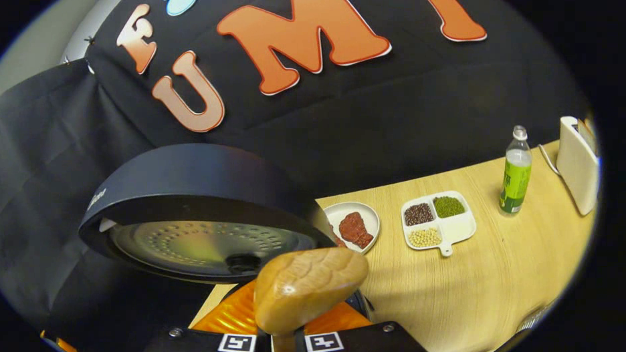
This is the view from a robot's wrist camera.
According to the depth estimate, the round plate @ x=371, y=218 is 19.9 in from the camera.
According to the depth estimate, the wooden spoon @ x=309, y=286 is 2.6 in from the camera.
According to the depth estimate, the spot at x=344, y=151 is 23.4 in from the camera.
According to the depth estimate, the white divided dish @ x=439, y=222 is 15.4 in from the camera.
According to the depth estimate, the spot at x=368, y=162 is 23.6 in from the camera.
